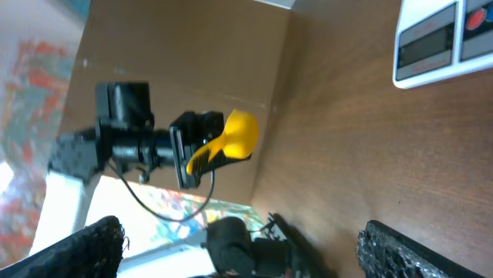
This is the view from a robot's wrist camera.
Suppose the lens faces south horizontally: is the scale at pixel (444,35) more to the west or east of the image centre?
west
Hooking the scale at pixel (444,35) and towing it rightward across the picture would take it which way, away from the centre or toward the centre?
away from the centre
